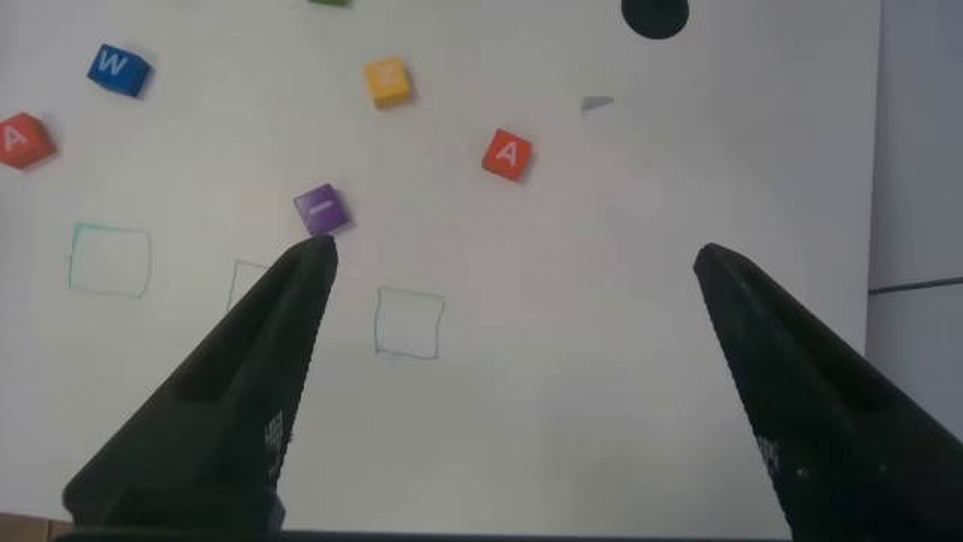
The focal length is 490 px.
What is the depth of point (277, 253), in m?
0.371
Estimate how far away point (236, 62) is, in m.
0.388
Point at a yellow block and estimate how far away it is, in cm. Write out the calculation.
Position in the image: (385, 74)
Opposite edges: (382, 61), (394, 103)
Size in the image = √((394 − 382)² + (103 − 61)²) = 44 px
Physical size ≈ 3.3 cm
Depth = focal length × physical size ÷ size in the image = 490 × 3.3 ÷ 44 = 36.8 cm
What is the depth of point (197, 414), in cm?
7.8
